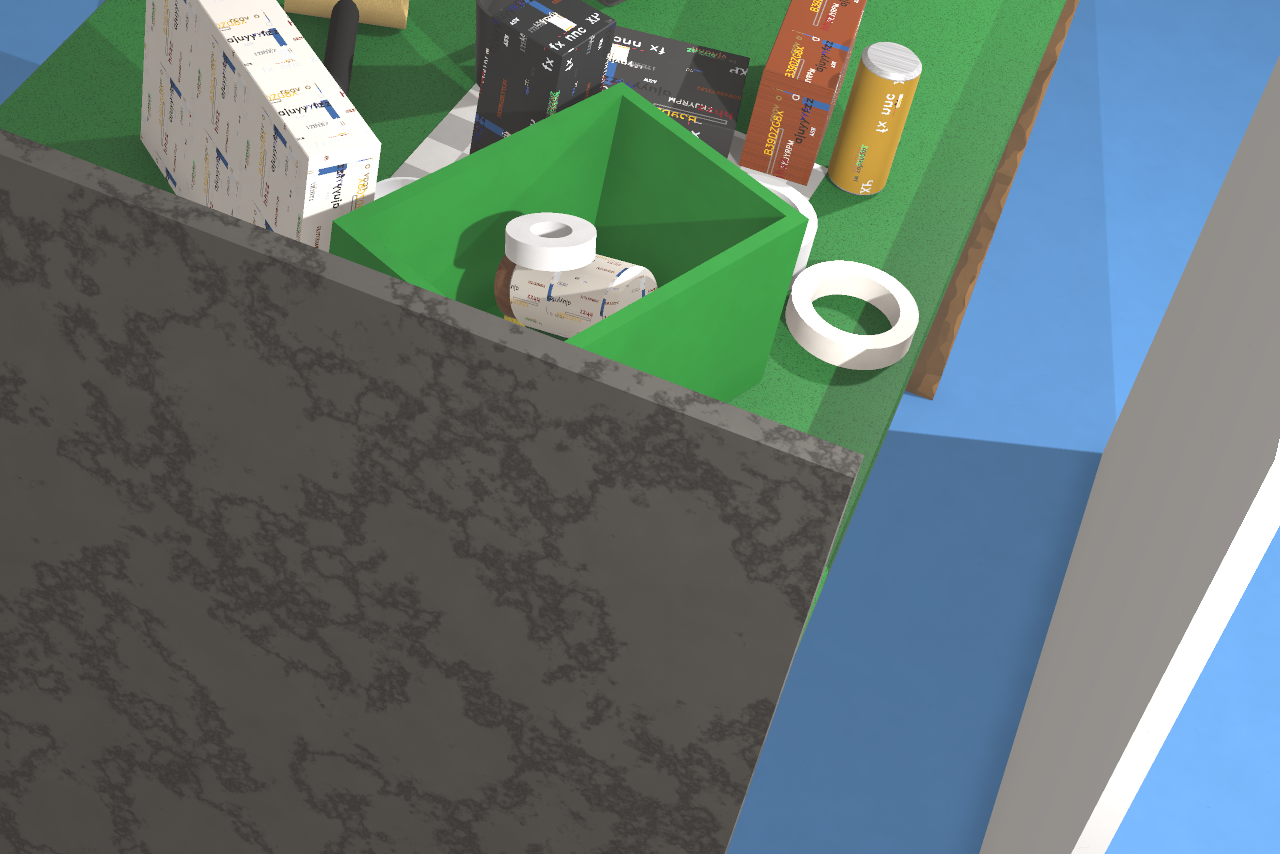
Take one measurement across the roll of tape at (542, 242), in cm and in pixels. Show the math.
Actual span ≈ 6.7 cm
Opposite edges: (505, 242), (595, 242)
Apparent span = 595 − 505 = 90 px
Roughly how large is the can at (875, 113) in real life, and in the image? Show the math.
Actual span ≈ 13.9 cm
Opposite edges: (850, 193), (897, 44)
Apparent span = √((897 − 850)² + (193 − 44)²) = 156 px
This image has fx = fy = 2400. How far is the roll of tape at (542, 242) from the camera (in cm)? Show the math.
Depth = focal length × actual span / apparent span = 2400 × 6.7 / 90 = 178.7 cm
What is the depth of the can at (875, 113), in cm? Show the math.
Depth = focal length × actual span / apparent span = 2400 × 13.9 / 156 = 213.8 cm
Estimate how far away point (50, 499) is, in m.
1.539
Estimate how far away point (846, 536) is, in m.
2.793
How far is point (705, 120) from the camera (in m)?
2.107
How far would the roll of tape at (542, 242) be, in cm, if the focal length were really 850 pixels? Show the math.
Depth = focal length × actual span / apparent span = 850 × 6.7 / 90 = 63.3 cm
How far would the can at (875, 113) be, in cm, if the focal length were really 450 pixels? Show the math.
Depth = focal length × actual span / apparent span = 450 × 13.9 / 156 = 40.1 cm
